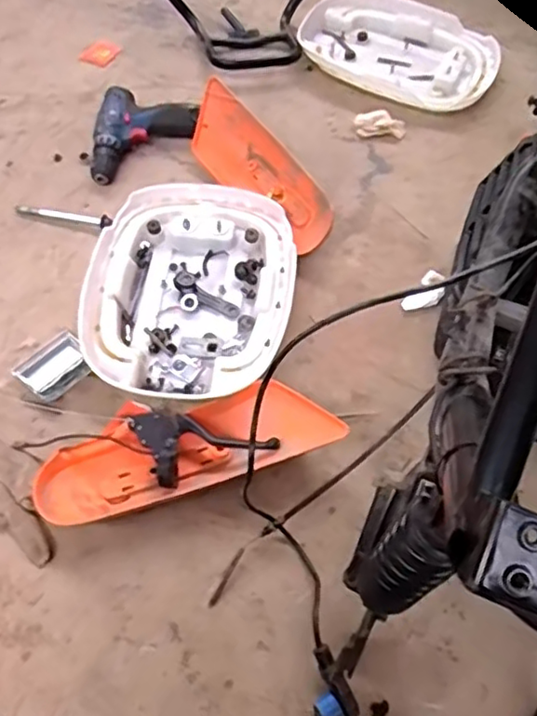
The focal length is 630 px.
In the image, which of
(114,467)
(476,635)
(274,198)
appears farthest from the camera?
(274,198)

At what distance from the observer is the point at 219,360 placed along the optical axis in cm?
82.0

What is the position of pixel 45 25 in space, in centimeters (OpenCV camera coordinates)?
(-47.2, -70.3, 131.7)

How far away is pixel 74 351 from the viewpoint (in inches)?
32.89

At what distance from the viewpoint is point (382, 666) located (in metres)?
0.66

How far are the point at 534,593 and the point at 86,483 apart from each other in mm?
600

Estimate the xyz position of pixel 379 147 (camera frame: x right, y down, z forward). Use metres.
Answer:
(0.196, -0.374, 1.112)

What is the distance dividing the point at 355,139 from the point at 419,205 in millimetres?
184

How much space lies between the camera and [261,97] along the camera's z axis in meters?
1.18

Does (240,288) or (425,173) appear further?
(425,173)

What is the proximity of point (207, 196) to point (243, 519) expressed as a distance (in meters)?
0.52

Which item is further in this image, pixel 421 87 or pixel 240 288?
pixel 421 87

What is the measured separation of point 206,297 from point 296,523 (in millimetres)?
341

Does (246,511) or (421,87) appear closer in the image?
(246,511)

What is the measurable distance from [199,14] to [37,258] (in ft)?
2.44

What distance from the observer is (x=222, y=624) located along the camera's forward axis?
67.5 centimetres

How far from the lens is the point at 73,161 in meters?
1.06

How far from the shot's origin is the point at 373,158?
1.10 meters

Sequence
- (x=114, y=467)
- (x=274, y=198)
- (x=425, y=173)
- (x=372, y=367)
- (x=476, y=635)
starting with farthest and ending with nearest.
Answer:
(x=425, y=173) → (x=274, y=198) → (x=372, y=367) → (x=114, y=467) → (x=476, y=635)

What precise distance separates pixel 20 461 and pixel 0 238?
392 millimetres

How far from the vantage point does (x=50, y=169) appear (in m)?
1.06

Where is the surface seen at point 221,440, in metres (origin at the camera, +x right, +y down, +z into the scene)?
(-0.055, 0.098, 0.749)

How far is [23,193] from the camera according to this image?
40.63 inches
